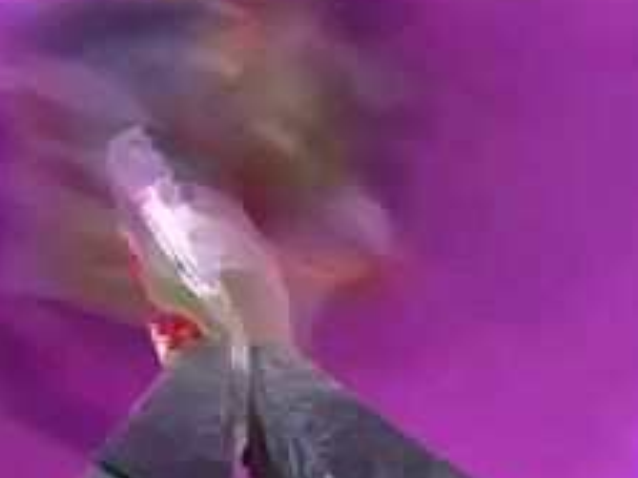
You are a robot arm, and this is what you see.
If I'm looking through this camera, how far away is point 545,41?
0.186 m.
If I'm looking through this camera, how far away is point 184,75?
0.203 m.
If I'm looking through this camera, how far away is point 379,227?
0.223 m.
